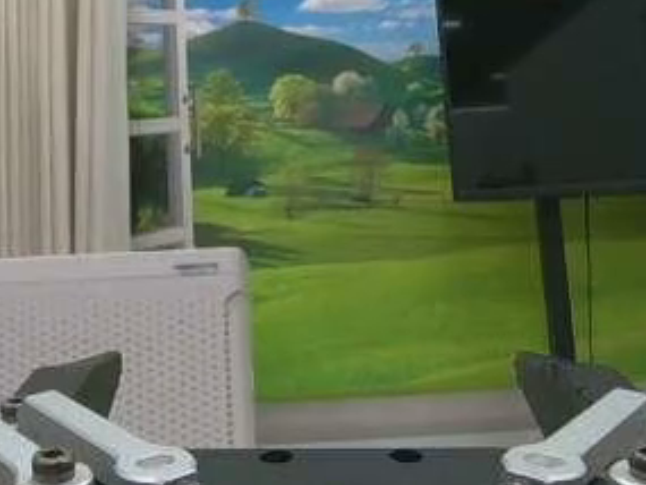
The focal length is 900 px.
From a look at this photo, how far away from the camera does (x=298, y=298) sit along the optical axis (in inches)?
75.65

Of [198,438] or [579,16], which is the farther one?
[579,16]

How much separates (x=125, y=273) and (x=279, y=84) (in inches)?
28.33

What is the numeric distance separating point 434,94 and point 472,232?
1.018 feet

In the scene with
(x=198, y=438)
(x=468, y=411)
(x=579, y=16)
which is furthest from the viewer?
(x=468, y=411)

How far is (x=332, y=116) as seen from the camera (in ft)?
6.42

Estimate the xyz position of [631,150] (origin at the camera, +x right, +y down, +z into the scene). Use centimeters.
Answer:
(57.7, -17.4, 170.3)

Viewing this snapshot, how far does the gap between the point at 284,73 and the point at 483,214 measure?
0.53 meters

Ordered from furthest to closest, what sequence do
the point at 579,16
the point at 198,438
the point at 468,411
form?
the point at 468,411, the point at 579,16, the point at 198,438

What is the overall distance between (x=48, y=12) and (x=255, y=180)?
1.854 feet

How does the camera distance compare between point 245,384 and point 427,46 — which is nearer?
point 245,384

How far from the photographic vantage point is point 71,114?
1.82 m

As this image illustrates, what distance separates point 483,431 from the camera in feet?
6.25

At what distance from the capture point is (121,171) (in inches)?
72.65

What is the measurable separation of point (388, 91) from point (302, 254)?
1.332 feet

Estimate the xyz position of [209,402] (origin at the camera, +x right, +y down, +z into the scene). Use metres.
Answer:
(-0.176, 0.244, 1.392)

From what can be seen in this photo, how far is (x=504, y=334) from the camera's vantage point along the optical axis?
1920 millimetres

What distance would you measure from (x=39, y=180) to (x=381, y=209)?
0.72m

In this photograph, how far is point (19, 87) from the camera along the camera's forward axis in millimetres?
1807

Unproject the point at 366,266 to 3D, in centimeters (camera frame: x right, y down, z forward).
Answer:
(8.9, 4.9, 192.9)

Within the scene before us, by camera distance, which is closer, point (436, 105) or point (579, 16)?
point (579, 16)

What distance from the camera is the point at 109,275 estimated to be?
140.4 centimetres

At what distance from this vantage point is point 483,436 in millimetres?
1891
